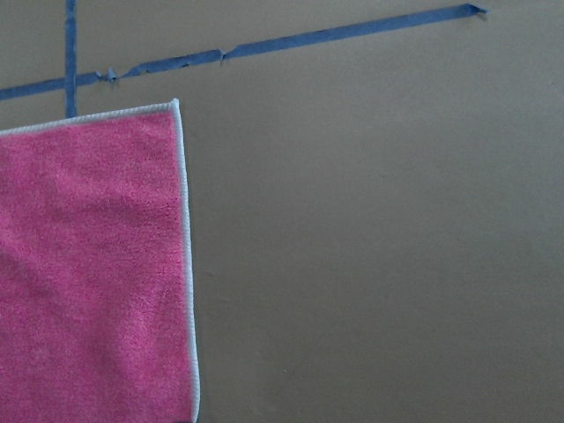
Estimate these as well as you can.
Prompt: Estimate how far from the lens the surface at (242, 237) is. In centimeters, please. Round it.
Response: 29 centimeters.

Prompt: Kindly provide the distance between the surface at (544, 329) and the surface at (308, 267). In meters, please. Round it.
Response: 0.15 meters.

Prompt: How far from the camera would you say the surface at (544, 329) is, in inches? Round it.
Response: 10 inches.

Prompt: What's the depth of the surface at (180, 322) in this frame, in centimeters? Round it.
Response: 28 centimeters.

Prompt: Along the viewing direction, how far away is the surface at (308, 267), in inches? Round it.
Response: 11 inches.

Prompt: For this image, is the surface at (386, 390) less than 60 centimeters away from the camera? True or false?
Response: True.

